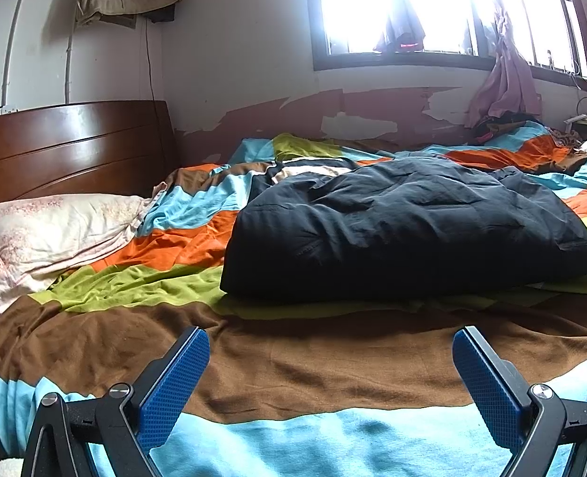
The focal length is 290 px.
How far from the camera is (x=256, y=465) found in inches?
5.21

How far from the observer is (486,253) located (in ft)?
0.861

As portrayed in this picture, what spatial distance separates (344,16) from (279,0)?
357 mm

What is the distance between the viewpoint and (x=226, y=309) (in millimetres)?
335

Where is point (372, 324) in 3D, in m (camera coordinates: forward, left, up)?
(0.281, -0.080, -0.089)

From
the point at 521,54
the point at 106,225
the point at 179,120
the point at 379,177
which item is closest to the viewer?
the point at 379,177

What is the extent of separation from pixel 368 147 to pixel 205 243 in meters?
0.844

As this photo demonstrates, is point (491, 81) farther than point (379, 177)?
Yes

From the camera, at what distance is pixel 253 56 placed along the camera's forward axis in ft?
4.217

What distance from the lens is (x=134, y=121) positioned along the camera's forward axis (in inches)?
45.85

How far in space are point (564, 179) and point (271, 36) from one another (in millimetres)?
1436

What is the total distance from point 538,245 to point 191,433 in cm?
37.9

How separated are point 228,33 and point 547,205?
1.609 metres

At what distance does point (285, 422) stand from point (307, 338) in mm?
116

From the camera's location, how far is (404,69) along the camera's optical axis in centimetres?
115.8

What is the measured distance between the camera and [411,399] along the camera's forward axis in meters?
0.172

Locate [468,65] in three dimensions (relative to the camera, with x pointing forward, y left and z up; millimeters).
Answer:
(1057, -839, 879)

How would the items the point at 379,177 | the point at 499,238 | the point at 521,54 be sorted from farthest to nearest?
the point at 521,54
the point at 379,177
the point at 499,238

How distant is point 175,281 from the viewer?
46.4 centimetres

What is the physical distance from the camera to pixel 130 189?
114.3 cm

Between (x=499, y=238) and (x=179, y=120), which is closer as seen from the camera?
(x=499, y=238)

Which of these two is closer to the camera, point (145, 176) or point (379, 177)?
point (379, 177)

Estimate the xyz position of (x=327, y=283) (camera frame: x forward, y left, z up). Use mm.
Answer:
(311, -37, -49)
